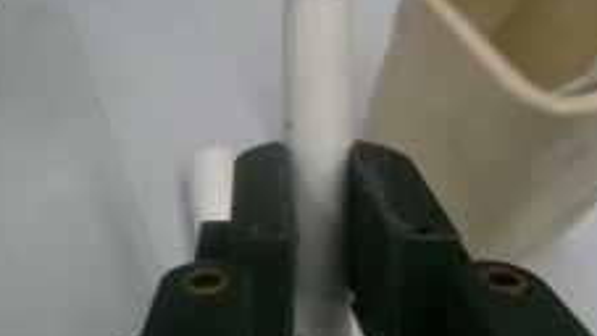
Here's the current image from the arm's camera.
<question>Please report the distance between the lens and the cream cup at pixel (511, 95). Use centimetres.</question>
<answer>About 16.3 cm from the camera.</answer>
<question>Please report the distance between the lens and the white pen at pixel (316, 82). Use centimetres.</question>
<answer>About 9.0 cm from the camera.</answer>
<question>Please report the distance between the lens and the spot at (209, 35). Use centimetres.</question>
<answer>About 32.3 cm from the camera.</answer>
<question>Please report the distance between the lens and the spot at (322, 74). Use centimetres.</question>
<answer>About 9.0 cm from the camera.</answer>
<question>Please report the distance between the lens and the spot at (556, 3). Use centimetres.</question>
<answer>About 22.6 cm from the camera.</answer>
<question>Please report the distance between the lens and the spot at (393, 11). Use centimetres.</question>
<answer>About 35.3 cm from the camera.</answer>
